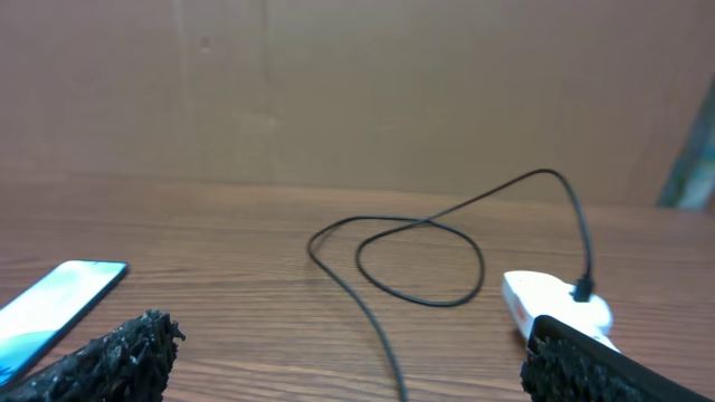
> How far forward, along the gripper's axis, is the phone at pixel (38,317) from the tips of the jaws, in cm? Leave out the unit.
18.0
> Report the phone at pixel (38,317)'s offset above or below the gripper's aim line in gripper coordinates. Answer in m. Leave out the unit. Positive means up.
-0.163
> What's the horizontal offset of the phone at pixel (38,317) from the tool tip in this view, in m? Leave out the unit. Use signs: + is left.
0.290
